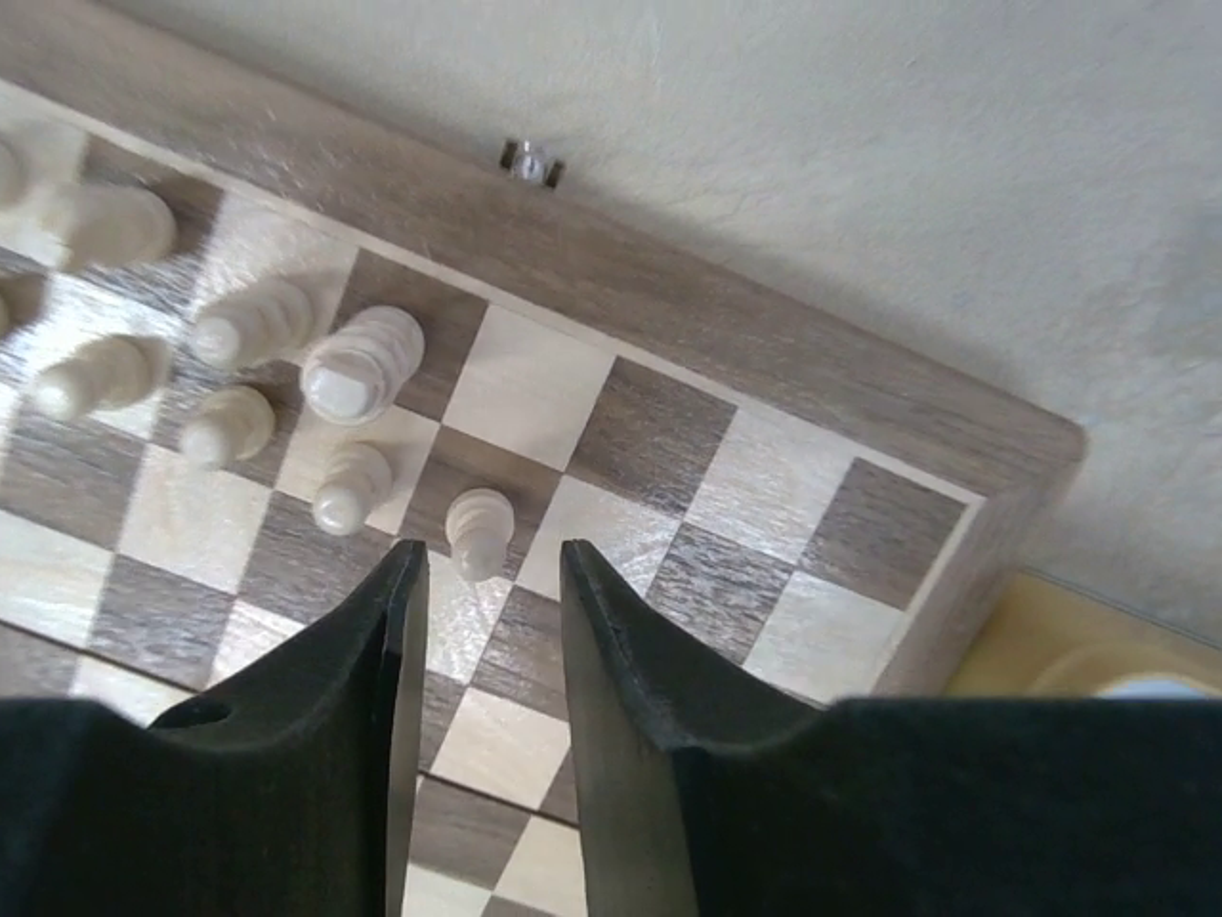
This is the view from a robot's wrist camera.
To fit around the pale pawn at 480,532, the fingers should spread 1.6 centimeters.
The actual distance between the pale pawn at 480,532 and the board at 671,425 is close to 5.0 centimeters.
